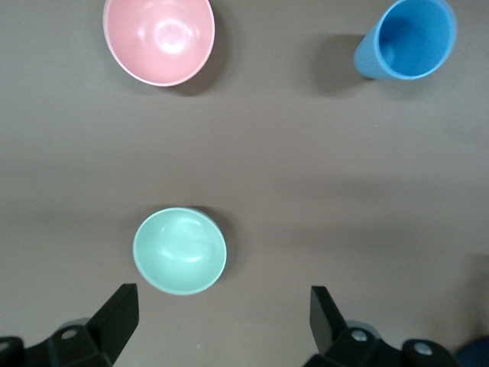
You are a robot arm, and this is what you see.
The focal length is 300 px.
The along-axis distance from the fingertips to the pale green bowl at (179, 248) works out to 0.306 meters.
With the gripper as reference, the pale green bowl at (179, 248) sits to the left.
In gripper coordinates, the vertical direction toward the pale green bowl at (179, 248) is down.
